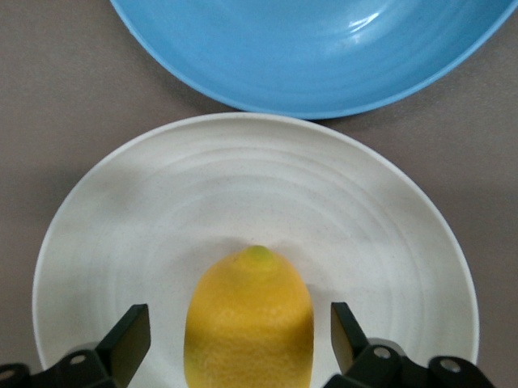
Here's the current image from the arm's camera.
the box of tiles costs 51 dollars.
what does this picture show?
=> a robot gripper is positioned over a yellow lemon on a white plate, with part of a blue dish nearby.
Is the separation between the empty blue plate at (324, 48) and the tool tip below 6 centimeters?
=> No
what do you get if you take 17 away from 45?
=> taking 17 away from 45 leaves 28.
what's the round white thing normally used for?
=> serving or holding food
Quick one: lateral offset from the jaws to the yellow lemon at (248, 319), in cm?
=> Should be 0.5 centimeters to the right.
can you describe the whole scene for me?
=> a white plate with a yellow lemon on it sits on a grayish-brown surface, and a shiny blue dish is partly visible at the top. two black gripper fingers come in from the bottom, one on each side of the lemon.
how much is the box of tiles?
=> the box of tiles costs 51 dollars.
